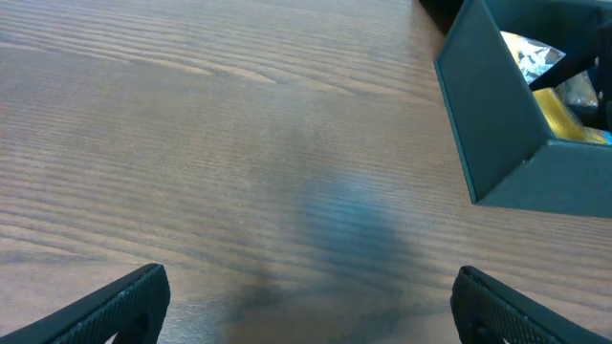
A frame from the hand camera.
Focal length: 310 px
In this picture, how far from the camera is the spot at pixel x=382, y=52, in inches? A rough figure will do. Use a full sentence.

Relative to the camera, the spot at pixel x=382, y=52 sits at a depth of 13in.

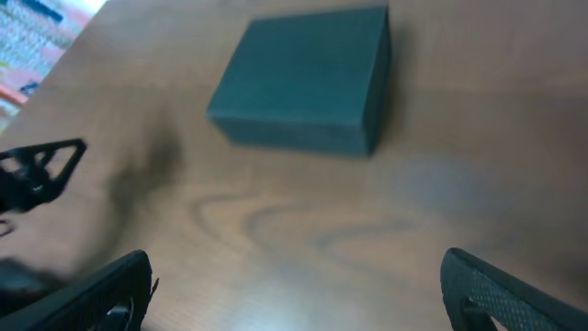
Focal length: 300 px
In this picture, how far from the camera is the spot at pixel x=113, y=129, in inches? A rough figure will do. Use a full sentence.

Relative to the camera, the spot at pixel x=113, y=129 sits at a depth of 23in.

